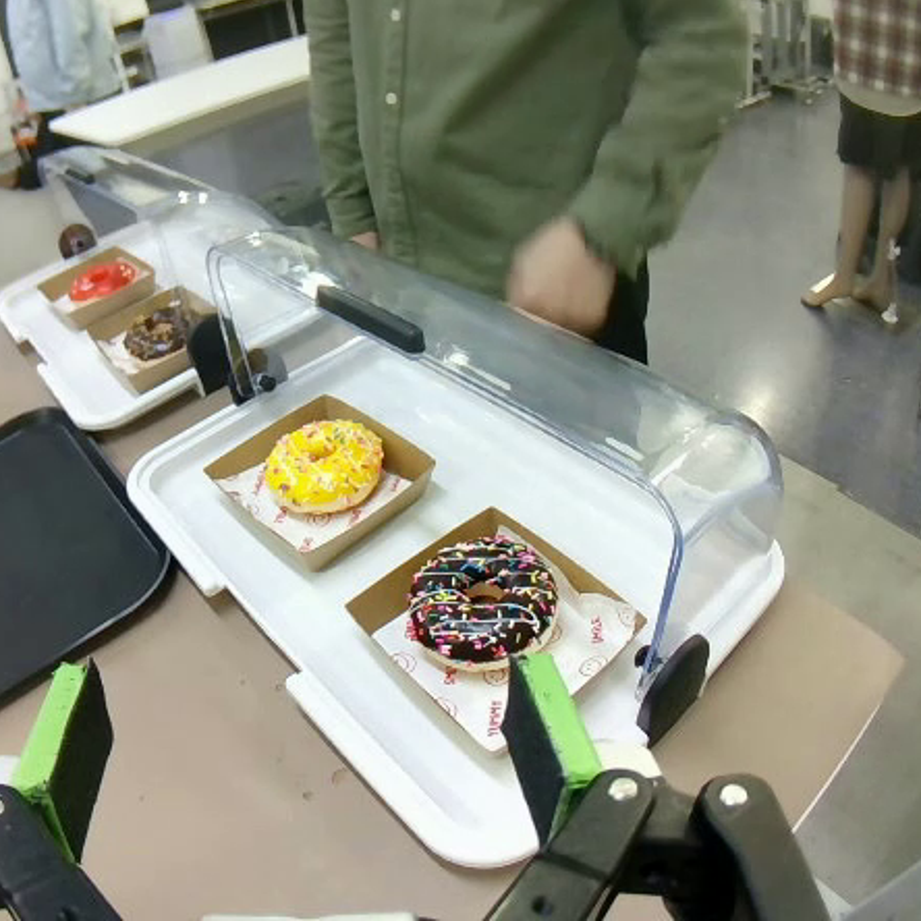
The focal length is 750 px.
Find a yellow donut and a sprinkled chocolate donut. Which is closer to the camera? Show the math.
Yellow donut: at (322, 465), depth ≈ 56.9 cm
Sprinkled chocolate donut: at (484, 598), depth ≈ 44.0 cm
Comparison: 44.0 < 56.9
Closer: sprinkled chocolate donut
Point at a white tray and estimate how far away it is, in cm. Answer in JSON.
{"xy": [447, 787], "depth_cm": 37.9}
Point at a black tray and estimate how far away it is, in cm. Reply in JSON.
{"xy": [9, 552], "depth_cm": 60.8}
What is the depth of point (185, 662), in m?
0.493
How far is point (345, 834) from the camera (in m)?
0.382
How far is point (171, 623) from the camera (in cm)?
52.1
